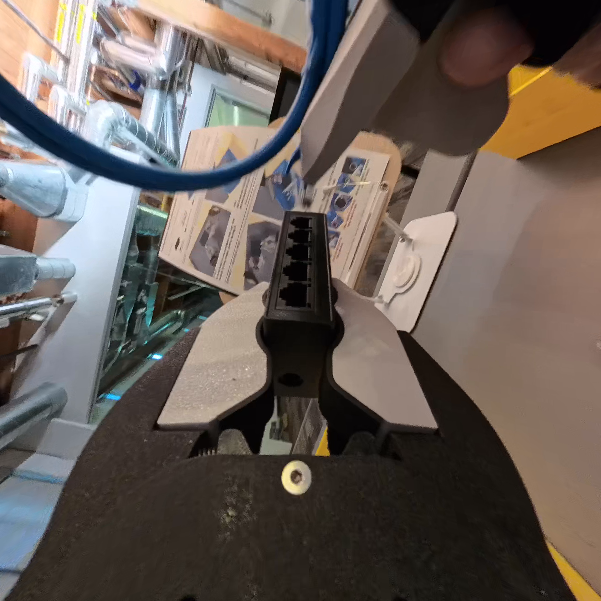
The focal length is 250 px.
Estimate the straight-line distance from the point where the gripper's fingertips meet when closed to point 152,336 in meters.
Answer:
5.488

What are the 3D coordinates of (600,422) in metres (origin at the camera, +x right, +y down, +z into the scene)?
(0.225, 0.091, 0.189)

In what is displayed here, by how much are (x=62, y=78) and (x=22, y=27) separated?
534mm

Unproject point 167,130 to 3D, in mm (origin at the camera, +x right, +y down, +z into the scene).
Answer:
(-1611, -2054, 3050)

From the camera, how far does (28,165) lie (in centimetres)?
188.5

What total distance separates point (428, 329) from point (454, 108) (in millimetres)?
364

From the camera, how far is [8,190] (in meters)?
1.791

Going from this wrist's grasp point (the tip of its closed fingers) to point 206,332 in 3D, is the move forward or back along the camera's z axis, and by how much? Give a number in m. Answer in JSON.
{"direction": "back", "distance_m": 0.054}

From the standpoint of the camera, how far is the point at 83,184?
229.8cm

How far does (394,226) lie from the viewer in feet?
1.537

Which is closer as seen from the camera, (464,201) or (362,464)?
(362,464)

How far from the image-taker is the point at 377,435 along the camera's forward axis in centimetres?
6.3

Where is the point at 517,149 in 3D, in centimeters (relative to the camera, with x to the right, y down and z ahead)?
(26.5, -18.4, 30.7)

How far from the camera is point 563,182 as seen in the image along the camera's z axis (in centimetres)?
26.6

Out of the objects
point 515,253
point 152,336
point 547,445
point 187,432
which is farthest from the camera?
point 152,336

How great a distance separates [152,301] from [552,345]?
195.76 inches

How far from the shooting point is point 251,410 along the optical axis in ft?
0.226

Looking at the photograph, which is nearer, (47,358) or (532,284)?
(532,284)

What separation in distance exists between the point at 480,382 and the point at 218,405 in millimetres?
324

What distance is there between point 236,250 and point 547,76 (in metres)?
0.407

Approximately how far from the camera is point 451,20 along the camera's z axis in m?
0.067

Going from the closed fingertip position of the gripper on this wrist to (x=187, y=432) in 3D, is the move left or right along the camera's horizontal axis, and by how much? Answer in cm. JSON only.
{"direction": "left", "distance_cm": 2.6}

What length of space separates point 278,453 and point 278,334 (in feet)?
12.589

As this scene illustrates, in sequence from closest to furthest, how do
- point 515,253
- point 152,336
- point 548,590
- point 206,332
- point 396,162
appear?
point 548,590 → point 206,332 → point 515,253 → point 396,162 → point 152,336

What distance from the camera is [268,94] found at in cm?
362.3

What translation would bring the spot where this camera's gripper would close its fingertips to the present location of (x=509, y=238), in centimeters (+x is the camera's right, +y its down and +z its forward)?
(25.5, -6.6, 16.4)

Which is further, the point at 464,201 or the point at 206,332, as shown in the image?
the point at 464,201
